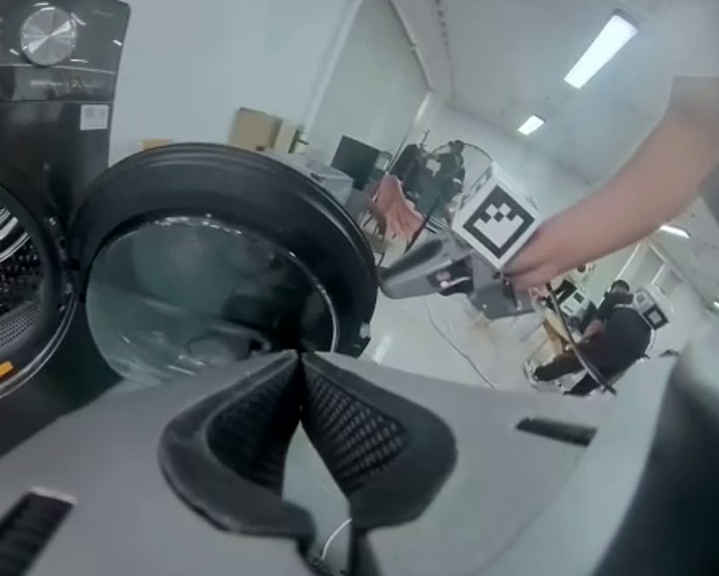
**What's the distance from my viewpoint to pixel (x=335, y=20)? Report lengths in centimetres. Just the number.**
106.9

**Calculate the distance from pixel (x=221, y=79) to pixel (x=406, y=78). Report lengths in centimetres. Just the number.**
345.2

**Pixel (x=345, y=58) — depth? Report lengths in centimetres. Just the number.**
162.6

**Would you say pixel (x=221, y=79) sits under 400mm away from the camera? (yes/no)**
No

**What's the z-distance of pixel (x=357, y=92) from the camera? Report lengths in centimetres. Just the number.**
214.4

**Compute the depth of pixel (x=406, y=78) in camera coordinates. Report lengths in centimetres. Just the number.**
298.0

